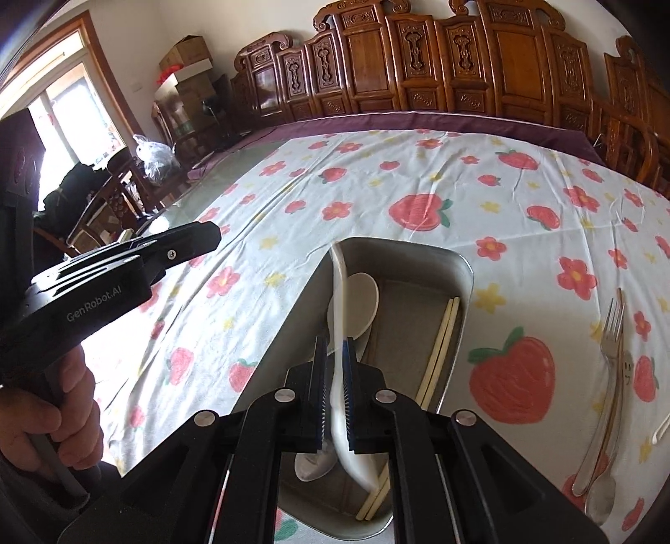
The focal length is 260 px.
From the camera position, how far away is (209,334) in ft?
0.902

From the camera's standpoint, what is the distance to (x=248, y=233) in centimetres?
38.7

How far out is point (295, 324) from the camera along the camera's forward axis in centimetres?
19.6

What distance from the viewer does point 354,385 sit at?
0.087 metres

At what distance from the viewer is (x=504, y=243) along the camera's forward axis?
0.236m

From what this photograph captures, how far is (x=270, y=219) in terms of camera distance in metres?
0.393

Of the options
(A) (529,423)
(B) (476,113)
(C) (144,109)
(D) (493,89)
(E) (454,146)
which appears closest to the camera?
(A) (529,423)

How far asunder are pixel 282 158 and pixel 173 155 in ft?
4.415

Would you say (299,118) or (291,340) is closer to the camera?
(291,340)

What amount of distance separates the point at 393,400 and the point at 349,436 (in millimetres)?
19

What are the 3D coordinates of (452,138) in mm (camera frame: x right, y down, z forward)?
(238, -289, 421)

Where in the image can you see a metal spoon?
[312,465]

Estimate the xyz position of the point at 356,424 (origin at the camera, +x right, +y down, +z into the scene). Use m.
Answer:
(0.007, 0.044, 0.071)

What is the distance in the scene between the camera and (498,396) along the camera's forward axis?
152 mm

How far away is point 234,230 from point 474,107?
1074 mm

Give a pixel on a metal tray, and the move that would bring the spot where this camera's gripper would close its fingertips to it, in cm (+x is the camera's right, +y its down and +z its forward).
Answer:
[461, 260], offset (9.4, -5.3, 4.6)

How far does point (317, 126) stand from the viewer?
3.529ft

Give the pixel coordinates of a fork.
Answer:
(609, 335)

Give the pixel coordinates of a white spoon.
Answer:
[339,285]

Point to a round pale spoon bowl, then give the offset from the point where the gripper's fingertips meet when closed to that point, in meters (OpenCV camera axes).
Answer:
[362, 301], offset (0.021, -0.022, 0.068)

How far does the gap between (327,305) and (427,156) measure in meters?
0.341

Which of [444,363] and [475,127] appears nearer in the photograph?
[444,363]
